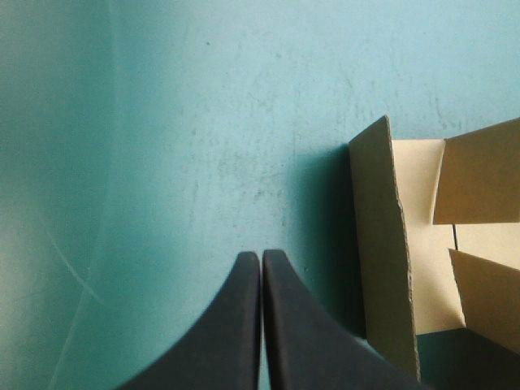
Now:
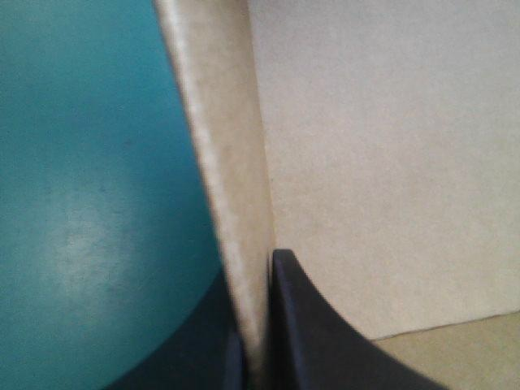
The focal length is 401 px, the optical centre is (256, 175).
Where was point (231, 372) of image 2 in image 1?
on the gripper
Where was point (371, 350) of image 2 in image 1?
on the gripper
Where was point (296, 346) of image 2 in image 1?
on the gripper
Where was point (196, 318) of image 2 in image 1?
on the gripper
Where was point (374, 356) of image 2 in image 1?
on the gripper
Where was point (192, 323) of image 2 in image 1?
on the gripper
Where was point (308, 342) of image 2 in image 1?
on the gripper
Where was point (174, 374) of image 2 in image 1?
on the gripper
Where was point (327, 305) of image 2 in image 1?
on the gripper
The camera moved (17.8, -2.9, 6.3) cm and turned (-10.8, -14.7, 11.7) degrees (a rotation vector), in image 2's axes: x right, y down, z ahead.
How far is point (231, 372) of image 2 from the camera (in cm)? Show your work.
Match in image 1: it moves with the camera, so can't triangulate
Depth ≈ 6.2 cm
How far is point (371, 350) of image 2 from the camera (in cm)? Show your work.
Match in image 1: it moves with the camera, so can't triangulate
Depth ≈ 6.8 cm
